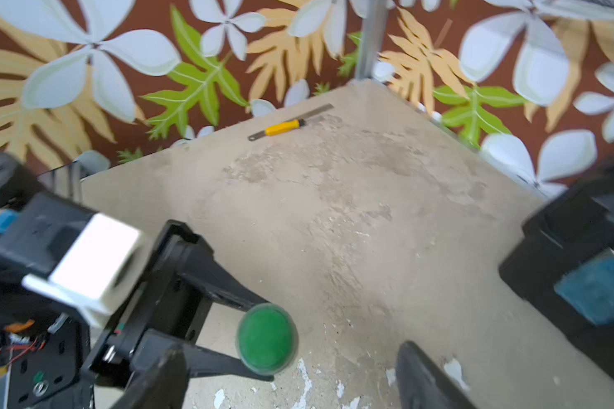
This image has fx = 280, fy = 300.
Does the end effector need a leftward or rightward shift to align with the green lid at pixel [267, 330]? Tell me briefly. The green lid at pixel [267, 330]? left.
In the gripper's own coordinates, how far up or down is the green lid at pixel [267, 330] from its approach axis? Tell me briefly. Move the gripper 3.9 centimeters down.
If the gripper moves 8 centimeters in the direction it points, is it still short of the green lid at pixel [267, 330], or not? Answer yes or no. no
